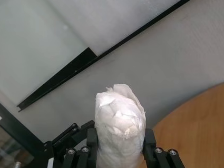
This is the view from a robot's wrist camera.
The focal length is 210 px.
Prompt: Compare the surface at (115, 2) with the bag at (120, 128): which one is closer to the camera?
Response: the bag at (120, 128)

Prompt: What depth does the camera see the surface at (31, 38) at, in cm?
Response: 88.9 cm

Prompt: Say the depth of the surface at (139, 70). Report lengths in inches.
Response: 27.3 in

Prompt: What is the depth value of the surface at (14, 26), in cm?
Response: 89.8 cm

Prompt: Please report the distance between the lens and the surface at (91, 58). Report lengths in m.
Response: 0.756 m

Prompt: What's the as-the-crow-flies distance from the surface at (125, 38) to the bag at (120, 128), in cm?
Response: 48.7 cm

